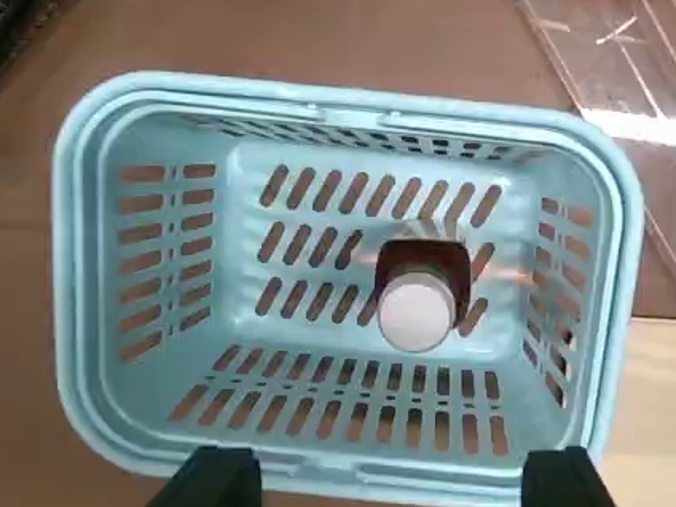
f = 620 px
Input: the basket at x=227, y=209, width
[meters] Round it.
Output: 0.32 meters.
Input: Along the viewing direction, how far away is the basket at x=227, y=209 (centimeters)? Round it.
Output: 50 centimeters.
